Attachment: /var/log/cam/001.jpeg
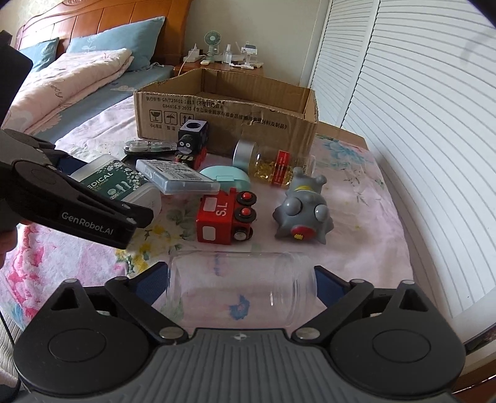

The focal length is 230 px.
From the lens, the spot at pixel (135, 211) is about 165 millimetres away.
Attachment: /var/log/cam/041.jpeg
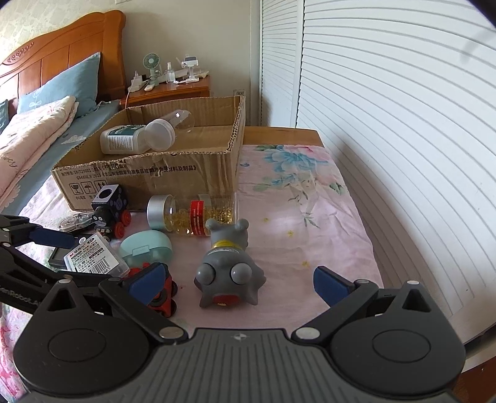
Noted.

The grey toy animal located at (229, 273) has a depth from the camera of 174 millimetres.
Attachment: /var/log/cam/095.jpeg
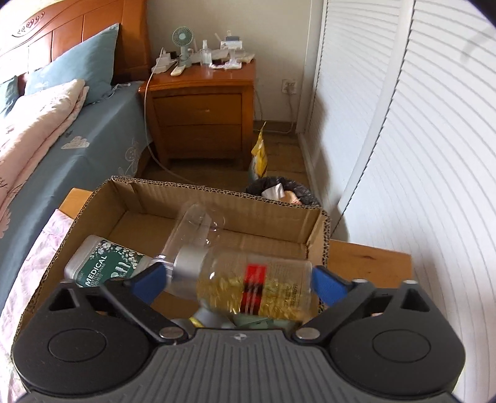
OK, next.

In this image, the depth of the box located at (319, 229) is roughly 212 millimetres.
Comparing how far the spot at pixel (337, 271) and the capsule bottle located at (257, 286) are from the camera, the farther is the spot at pixel (337, 271).
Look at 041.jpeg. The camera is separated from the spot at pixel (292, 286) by 197 millimetres.
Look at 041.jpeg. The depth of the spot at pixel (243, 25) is 1101 millimetres.
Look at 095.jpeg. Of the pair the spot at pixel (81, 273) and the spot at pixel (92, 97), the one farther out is the spot at pixel (92, 97).
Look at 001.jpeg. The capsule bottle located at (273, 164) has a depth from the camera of 255 millimetres.
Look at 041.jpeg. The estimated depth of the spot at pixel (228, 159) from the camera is 225 millimetres.
